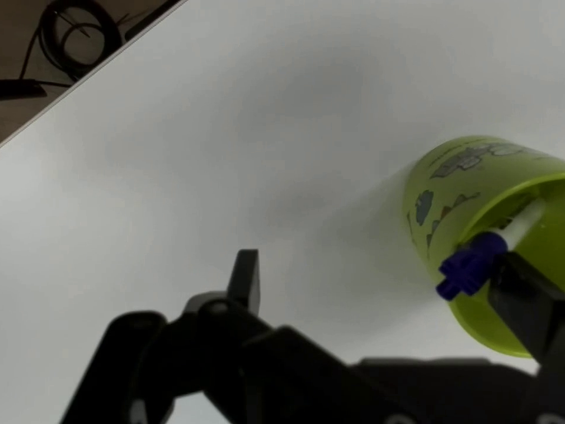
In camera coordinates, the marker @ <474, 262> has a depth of 15.6 centimeters.
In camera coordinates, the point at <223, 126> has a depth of 25.9 centimeters.
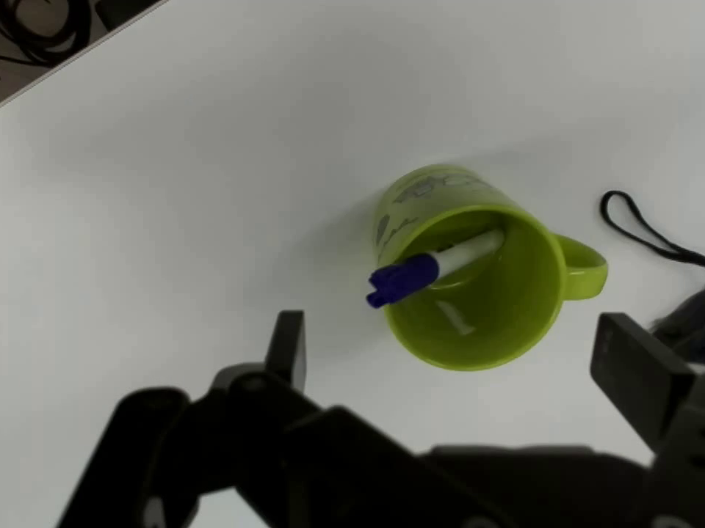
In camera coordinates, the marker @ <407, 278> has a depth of 23.2 centimeters.
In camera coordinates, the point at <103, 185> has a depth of 32.4 centimeters.
